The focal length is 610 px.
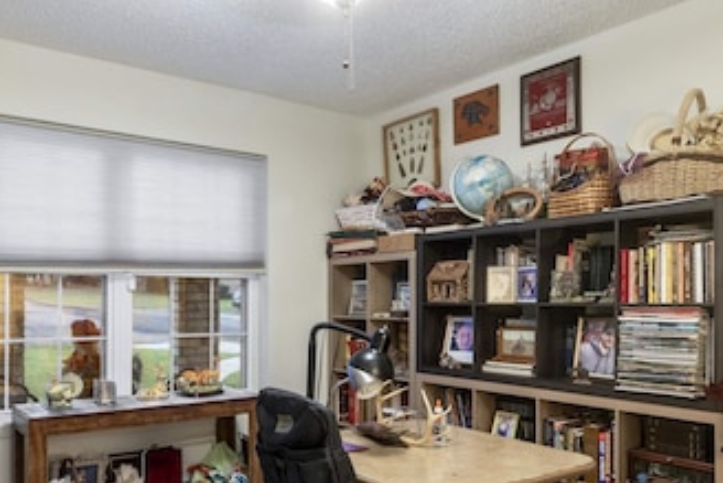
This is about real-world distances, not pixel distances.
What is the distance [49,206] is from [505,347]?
8.31ft

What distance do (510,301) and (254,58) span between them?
186cm

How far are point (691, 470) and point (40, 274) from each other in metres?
3.15

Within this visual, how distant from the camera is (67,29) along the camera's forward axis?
2.83 metres

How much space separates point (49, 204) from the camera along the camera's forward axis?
300 centimetres

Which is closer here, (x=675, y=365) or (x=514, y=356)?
(x=675, y=365)

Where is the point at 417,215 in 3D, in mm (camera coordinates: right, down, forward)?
(299, -141, 3727)

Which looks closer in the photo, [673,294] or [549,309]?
[673,294]

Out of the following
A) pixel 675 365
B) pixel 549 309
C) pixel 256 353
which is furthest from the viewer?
pixel 256 353

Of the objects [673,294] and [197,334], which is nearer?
[673,294]

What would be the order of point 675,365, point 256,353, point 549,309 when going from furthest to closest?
point 256,353 → point 549,309 → point 675,365

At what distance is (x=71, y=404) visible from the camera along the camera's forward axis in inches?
110

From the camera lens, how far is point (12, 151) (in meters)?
2.89

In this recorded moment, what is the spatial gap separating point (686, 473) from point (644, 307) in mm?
701

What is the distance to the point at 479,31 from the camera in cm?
321

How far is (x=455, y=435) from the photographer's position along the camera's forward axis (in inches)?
91.9

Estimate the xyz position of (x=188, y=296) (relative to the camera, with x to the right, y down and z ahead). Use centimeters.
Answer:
(-108, 34, 361)

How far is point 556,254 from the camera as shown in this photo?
127 inches

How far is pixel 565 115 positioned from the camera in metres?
3.47

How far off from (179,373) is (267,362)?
0.60 meters

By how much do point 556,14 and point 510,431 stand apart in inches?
79.0

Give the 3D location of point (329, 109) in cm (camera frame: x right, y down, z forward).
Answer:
(-26, -90, 430)

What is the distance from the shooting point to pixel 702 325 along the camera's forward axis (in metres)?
2.61
